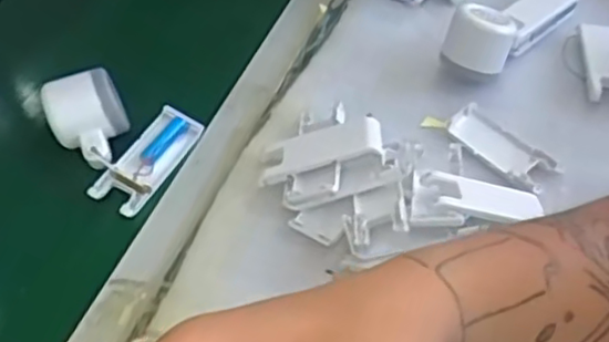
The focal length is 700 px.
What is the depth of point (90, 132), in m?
0.554
